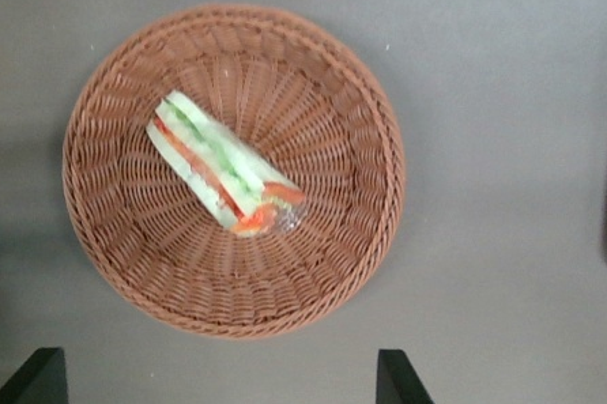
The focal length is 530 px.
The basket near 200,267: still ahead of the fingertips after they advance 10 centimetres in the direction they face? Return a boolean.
True
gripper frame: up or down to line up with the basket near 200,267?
Down
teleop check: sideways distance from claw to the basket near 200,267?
4.9 centimetres to the left
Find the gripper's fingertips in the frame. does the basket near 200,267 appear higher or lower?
Higher
